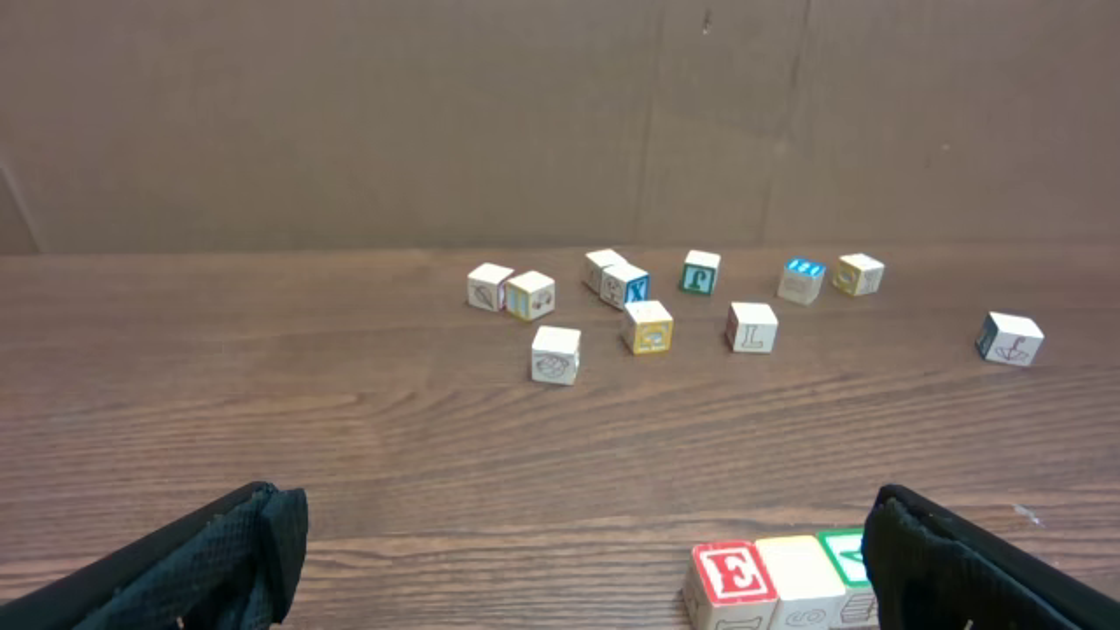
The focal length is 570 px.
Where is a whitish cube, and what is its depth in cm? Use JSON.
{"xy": [487, 277], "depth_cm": 48.1}
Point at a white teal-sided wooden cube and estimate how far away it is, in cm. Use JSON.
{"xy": [1008, 342], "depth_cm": 43.9}
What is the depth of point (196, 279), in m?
0.54
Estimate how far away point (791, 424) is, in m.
0.38
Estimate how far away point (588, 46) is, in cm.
53.5
